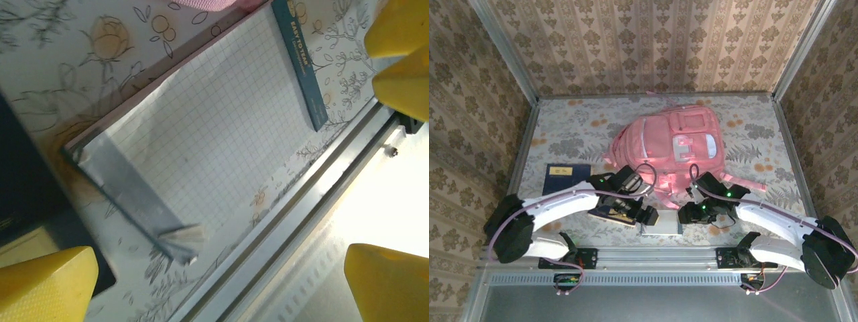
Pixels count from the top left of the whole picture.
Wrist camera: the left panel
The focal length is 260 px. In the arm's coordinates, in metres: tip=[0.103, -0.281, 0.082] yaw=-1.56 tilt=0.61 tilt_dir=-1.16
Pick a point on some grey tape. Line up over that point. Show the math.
Grey tape: at (127, 195)
Where the gripper would land: (166, 208)
Error right in the picture ~ -0.020 m
Error up in the picture ~ 0.012 m
Picture right, in the arm's axes = (cos(yaw), sin(yaw)) = (cos(-1.56), sin(-1.56)) = (0.011, -1.000)
Picture up, in the arm's axes = (-sin(yaw), cos(yaw)) = (1.000, 0.011)
Move = error right * picture right + error up * picture up = -0.020 * (0.011, -1.000) + 0.012 * (1.000, 0.011) = (0.012, 0.020) m
New position = tip + move = (0.103, -0.281) + (0.012, 0.020) = (0.115, -0.261) m
Length of the move = sqrt(0.012**2 + 0.020**2) = 0.023 m
Lined up before moving (within 0.02 m)? 0.023 >= 0.02, so no
